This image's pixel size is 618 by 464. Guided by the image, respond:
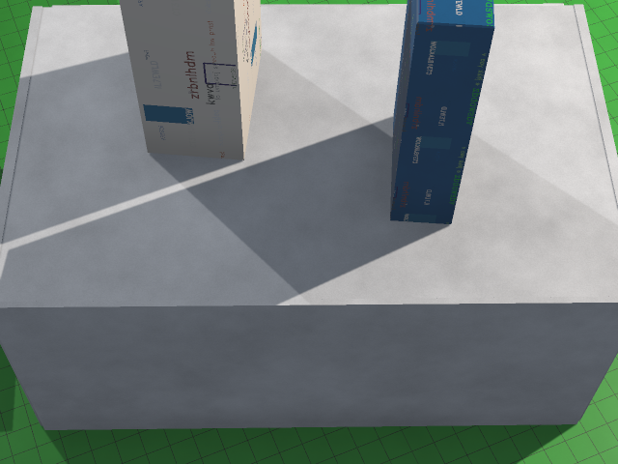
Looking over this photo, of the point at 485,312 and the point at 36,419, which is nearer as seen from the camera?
the point at 485,312

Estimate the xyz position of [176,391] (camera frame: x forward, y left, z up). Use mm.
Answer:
(702, 88, -106)

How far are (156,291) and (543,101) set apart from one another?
0.28 m

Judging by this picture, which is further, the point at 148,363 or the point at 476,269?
the point at 148,363

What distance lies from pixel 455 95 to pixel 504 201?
12.8 cm

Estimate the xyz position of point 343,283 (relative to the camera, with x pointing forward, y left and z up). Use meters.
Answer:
(0.617, -0.020, -0.030)

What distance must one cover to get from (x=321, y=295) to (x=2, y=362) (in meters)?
0.29

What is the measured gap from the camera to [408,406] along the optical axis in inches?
28.69

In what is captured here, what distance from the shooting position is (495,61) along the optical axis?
0.72 meters

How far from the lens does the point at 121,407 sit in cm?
72.2

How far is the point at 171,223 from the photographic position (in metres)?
0.64

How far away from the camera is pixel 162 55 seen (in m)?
0.59

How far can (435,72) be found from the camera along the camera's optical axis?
530 mm

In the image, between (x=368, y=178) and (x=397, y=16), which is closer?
(x=368, y=178)

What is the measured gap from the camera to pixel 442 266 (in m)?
0.62

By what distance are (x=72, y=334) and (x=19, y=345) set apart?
37 millimetres

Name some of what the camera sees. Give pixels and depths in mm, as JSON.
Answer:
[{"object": "box", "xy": [436, 104], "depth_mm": 550}]

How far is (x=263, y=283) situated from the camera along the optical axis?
24.28 inches
